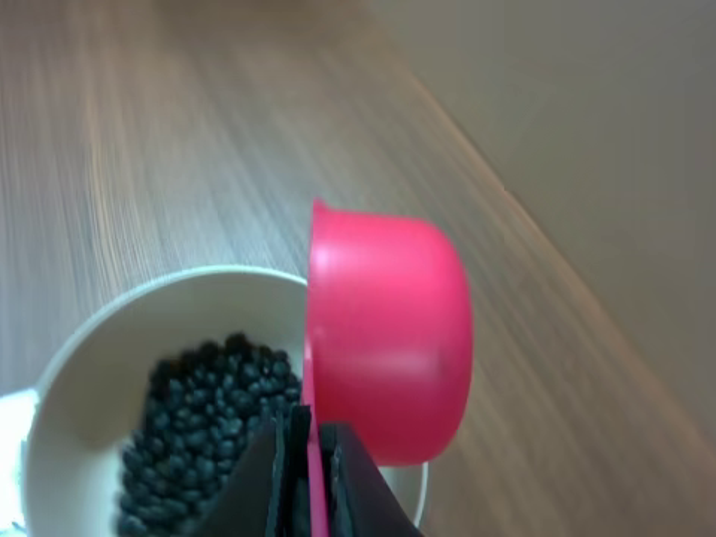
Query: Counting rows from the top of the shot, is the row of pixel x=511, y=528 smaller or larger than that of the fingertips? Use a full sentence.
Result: The row number is larger for pixel x=511, y=528.
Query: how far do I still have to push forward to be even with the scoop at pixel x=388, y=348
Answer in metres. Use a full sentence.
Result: The along-axis distance from the fingertips to the scoop at pixel x=388, y=348 works out to 0.034 metres.
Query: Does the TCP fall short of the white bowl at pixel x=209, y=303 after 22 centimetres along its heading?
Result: Nope
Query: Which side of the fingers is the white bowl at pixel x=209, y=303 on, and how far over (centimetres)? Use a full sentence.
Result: To line the gripper up with the white bowl at pixel x=209, y=303, it needs to move 5.5 centimetres to the left.
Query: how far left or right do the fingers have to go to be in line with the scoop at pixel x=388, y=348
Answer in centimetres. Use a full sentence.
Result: Seen from the wrist camera, the scoop at pixel x=388, y=348 is offset from the fingertips by 2.1 centimetres to the right.
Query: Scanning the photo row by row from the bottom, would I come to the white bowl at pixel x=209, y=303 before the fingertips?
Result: Nope.
